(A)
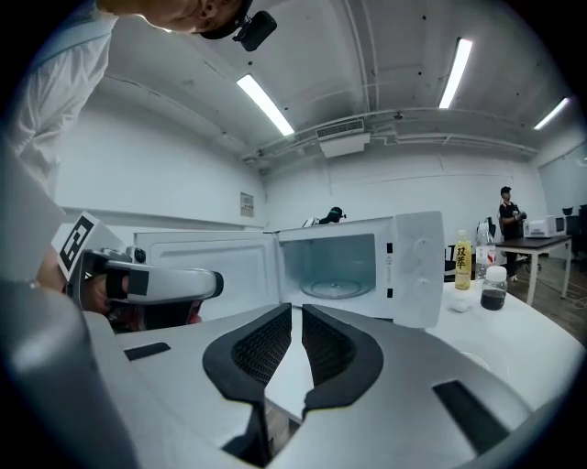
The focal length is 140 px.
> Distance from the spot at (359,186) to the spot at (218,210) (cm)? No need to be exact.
around 284 cm
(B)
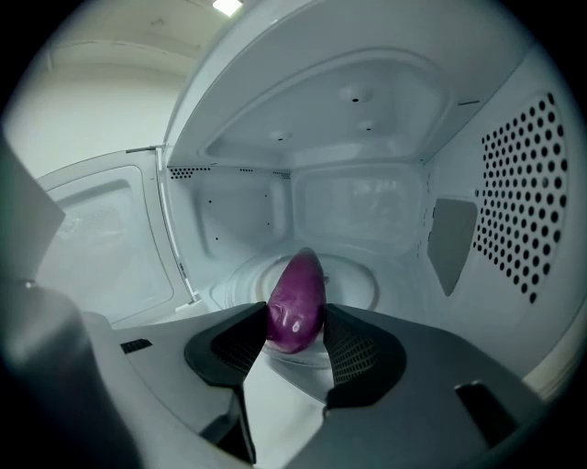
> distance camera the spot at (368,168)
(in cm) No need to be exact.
around 22 cm
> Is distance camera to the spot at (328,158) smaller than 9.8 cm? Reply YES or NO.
NO
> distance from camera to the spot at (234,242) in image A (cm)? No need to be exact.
around 33 cm
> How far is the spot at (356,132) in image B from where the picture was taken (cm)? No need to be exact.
around 15 cm
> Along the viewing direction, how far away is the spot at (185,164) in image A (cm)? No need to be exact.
around 174 cm
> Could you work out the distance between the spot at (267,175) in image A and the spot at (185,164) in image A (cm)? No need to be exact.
around 216 cm
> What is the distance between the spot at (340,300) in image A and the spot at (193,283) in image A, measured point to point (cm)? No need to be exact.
around 35 cm
